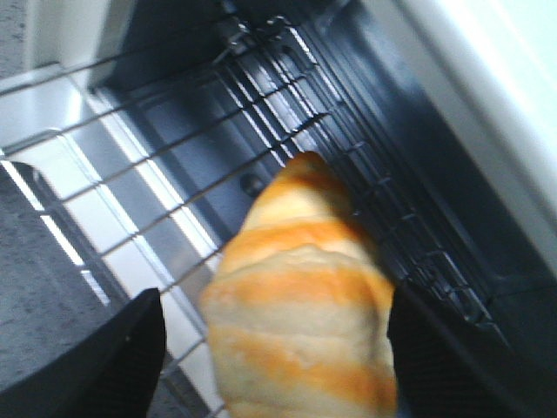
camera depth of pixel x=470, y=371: 7.3 cm.
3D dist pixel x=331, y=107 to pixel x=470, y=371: 24.4 cm.
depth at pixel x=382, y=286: 14.8 cm.
